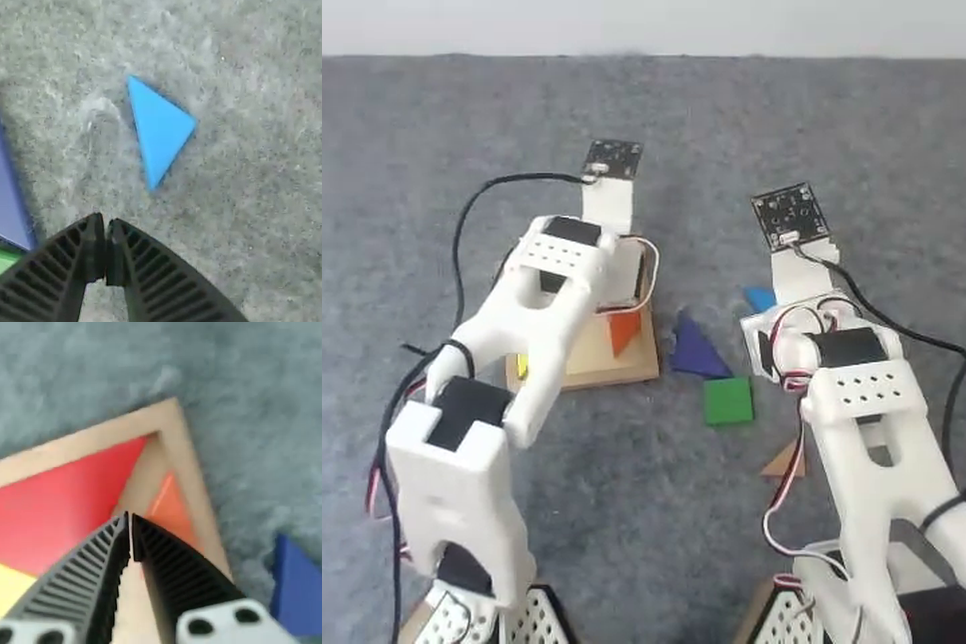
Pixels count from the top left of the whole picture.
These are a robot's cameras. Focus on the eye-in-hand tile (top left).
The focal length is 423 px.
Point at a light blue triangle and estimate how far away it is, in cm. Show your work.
Pixel: (158, 128)
Opposite edges: (136, 133), (194, 121)
Span in pixels = √((194 - 136)² + (133 - 121)²) = 59 px
Physical span ≈ 2.5 cm
Distance = focal length · physical span / span in pixels = 423 · 2.5 / 59 = 17.9 cm
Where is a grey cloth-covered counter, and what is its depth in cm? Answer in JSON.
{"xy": [297, 48], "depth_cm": 18.9}
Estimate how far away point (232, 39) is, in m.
0.187
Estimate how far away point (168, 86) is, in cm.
18.4
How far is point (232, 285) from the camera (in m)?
0.180
